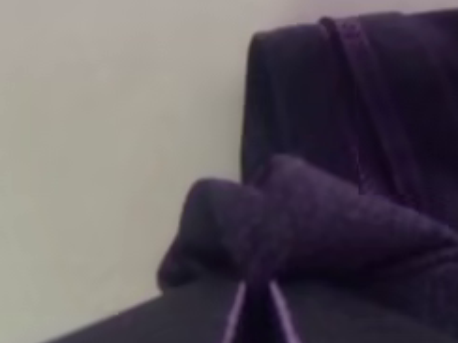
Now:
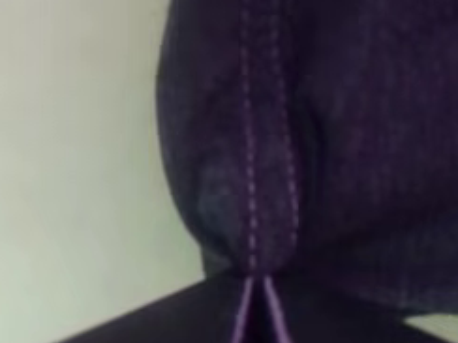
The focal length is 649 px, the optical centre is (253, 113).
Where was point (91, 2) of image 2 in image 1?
[60, 241]
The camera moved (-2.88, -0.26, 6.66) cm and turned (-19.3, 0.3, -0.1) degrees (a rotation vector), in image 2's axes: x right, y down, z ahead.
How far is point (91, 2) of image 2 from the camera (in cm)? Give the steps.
In image 1: (60, 241)
Lens distortion: too large to triangulate
Depth ≈ 14.7 cm
